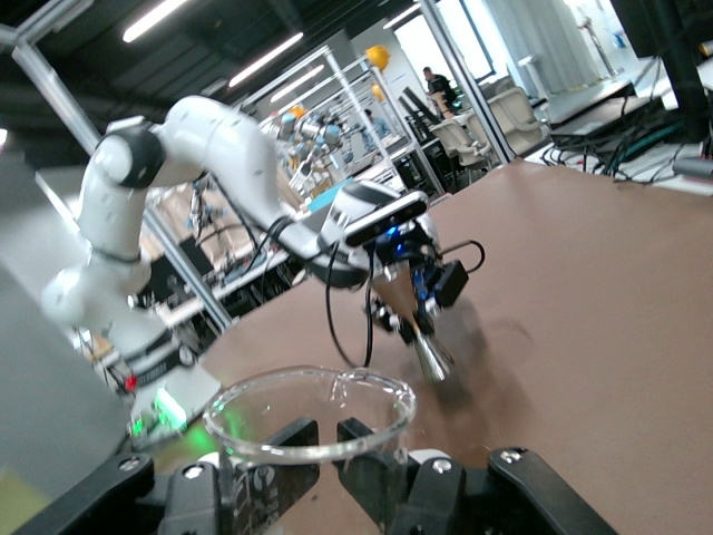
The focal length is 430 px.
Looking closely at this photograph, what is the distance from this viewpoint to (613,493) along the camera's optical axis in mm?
316

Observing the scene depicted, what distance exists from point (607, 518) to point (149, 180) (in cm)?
78.2

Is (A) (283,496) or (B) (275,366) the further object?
(B) (275,366)

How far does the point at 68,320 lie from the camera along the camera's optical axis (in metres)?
0.820

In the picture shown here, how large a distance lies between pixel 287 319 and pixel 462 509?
116.6 cm

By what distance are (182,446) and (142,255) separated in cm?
40.3

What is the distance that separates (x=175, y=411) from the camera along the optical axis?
0.895m

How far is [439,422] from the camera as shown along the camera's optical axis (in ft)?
1.603

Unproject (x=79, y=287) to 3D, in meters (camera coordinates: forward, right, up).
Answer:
(0.814, -0.532, -0.034)

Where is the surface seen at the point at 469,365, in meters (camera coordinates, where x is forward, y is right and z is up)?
(0.555, 0.143, -0.123)

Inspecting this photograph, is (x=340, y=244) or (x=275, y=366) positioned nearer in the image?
(x=340, y=244)

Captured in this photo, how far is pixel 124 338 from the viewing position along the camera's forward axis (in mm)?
874

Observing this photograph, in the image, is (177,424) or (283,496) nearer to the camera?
(283,496)

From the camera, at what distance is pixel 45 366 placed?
1.561 meters

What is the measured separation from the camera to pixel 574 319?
1.708ft

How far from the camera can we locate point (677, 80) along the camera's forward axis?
0.766 meters

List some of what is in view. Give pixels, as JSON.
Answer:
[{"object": "clear glass cup", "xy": [313, 418]}]

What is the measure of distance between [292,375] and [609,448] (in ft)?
1.058
